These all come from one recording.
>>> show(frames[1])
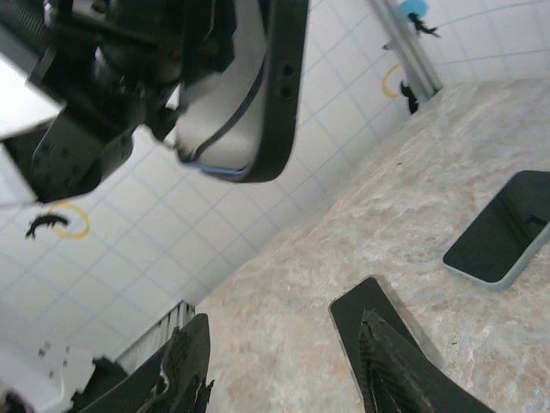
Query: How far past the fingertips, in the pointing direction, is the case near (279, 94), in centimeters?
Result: The fingertips would draw level with the case near (279, 94) after a forward move of 1.5 centimetres.
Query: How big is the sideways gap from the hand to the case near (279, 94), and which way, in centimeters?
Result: The side offset from the fingertips to the case near (279, 94) works out to 0.2 centimetres left.
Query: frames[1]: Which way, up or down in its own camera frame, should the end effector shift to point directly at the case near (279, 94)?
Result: In image space, the end effector points at the case near (279, 94) after moving up.
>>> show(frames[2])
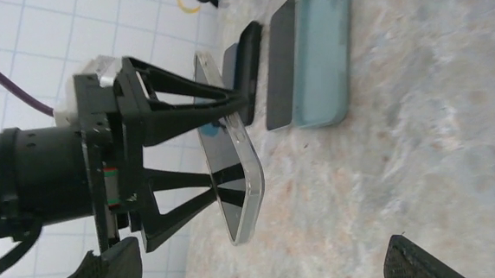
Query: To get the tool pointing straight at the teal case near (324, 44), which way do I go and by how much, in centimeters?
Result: Lining up the fingers on the teal case near (324, 44) means moving them 5.8 centimetres right and 0.8 centimetres up.
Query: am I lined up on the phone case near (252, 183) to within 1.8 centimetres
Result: No
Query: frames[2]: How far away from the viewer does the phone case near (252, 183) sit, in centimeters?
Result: The depth of the phone case near (252, 183) is 18.8 centimetres.
